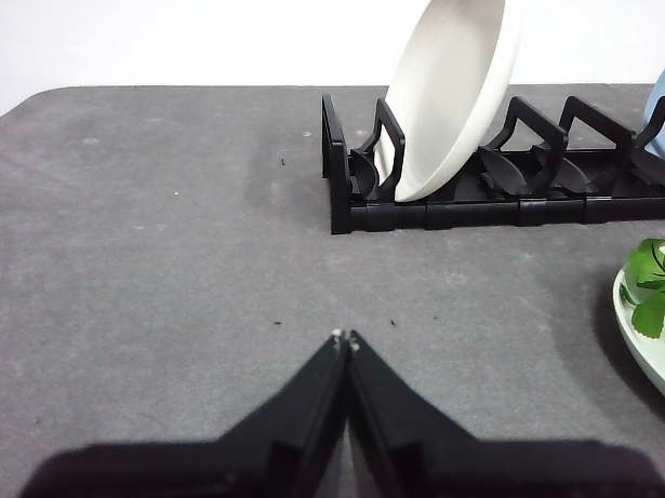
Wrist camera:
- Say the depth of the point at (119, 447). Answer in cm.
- approx. 5.7 cm
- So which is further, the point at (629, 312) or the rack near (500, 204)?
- the rack near (500, 204)
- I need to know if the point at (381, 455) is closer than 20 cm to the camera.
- yes
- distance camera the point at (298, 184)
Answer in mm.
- approx. 471 mm
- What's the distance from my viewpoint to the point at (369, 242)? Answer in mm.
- approx. 388 mm
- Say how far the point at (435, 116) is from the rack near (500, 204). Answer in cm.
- approx. 9.4 cm
